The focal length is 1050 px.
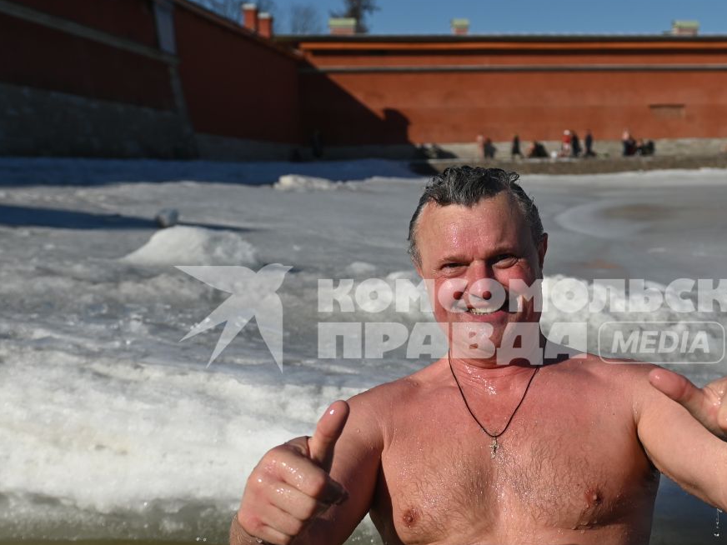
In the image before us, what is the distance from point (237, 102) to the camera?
78.7ft

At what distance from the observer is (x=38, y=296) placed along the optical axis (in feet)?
15.2

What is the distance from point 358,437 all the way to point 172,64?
20.6 metres

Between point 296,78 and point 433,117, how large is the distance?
362cm

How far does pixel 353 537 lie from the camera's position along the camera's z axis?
288cm

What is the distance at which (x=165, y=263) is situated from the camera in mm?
5331

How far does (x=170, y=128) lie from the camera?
2096cm

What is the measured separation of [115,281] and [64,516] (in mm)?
1993

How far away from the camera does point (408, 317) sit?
4.61 m

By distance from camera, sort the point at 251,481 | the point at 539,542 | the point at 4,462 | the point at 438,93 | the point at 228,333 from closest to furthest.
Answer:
the point at 251,481 < the point at 539,542 < the point at 4,462 < the point at 228,333 < the point at 438,93

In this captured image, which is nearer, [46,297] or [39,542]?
[39,542]

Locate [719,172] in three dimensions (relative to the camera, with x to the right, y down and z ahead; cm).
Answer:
(691, -195, 1986)

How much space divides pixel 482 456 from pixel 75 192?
8.10 m

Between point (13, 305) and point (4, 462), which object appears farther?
point (13, 305)

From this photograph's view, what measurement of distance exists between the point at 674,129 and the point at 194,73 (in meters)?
12.2

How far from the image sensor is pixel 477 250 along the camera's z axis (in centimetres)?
174

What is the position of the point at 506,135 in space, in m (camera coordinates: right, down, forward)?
(3.66, -3.49, 26.66)

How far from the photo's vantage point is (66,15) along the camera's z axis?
704 inches

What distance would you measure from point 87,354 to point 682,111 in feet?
82.7

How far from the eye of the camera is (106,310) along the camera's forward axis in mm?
4441

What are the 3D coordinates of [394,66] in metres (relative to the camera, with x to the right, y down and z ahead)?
(0.84, -5.22, 26.94)

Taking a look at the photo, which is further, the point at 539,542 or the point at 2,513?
the point at 2,513

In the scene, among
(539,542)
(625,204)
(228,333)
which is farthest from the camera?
(625,204)
